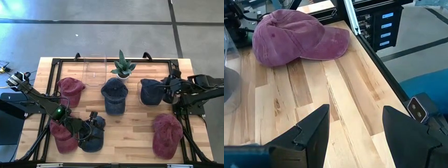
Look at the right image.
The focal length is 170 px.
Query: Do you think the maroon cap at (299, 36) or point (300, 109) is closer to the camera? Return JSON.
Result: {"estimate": "point (300, 109)"}
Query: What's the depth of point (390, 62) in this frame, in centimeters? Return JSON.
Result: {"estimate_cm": 155.8}
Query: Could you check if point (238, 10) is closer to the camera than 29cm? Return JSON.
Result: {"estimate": false}
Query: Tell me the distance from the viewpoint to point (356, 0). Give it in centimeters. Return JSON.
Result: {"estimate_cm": 64.9}
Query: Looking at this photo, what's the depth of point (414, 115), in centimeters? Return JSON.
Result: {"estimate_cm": 31.7}
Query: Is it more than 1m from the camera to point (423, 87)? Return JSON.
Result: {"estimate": false}
